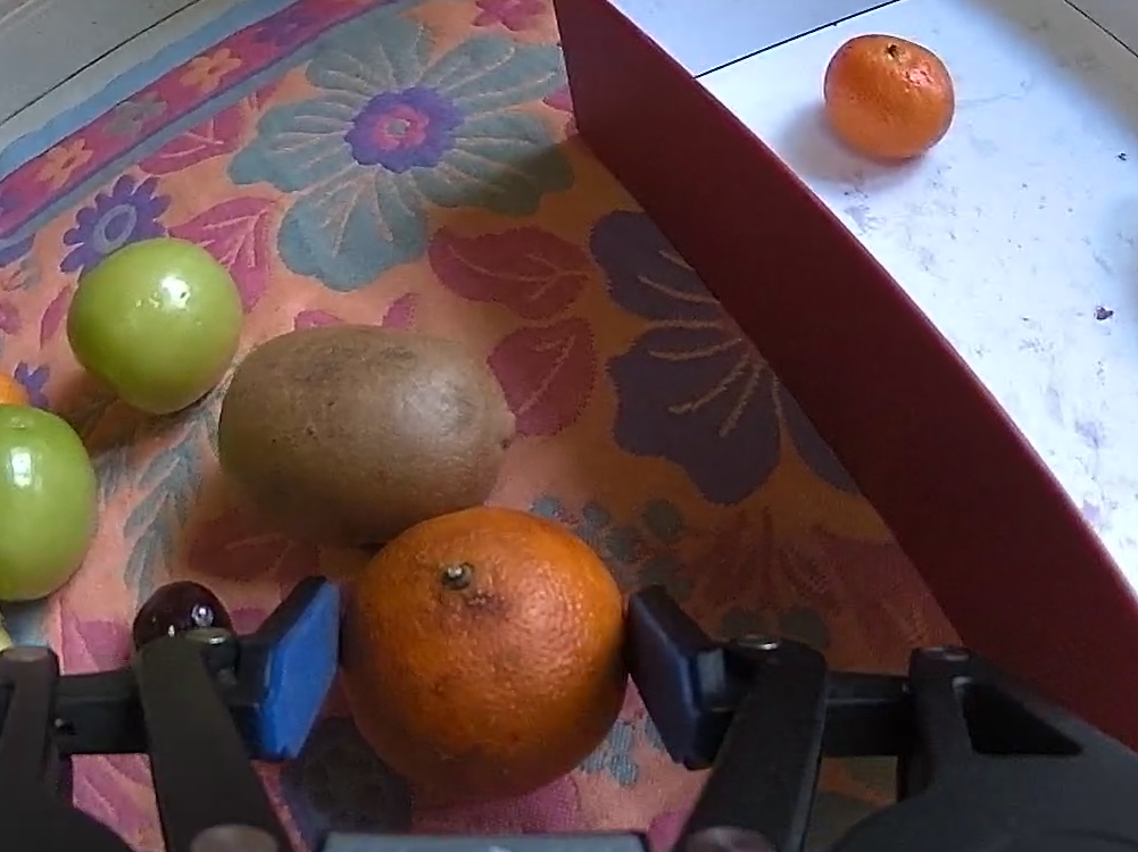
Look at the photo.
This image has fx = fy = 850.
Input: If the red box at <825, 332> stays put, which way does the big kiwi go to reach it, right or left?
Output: Right
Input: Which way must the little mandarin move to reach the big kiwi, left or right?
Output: Left
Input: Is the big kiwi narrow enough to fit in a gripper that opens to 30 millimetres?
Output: No
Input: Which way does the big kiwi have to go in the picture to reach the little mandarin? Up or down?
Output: Up
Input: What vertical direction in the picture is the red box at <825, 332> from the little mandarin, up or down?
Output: Down
